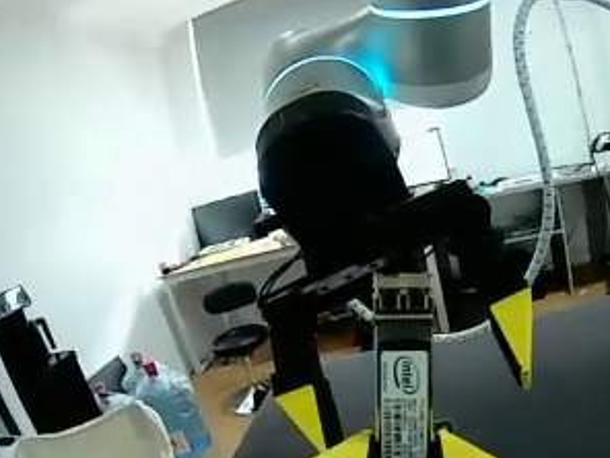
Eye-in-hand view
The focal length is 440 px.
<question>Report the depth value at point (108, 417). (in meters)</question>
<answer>The depth of point (108, 417) is 0.97 m.</answer>
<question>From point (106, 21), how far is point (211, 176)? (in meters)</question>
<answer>The direct distance between point (106, 21) and point (211, 176) works out to 1.51 m.</answer>
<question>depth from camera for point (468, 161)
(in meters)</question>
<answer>Point (468, 161) appears at a camera distance of 2.78 m.</answer>
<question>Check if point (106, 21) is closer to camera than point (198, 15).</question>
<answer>yes</answer>
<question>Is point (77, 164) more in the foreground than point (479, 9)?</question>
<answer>no</answer>
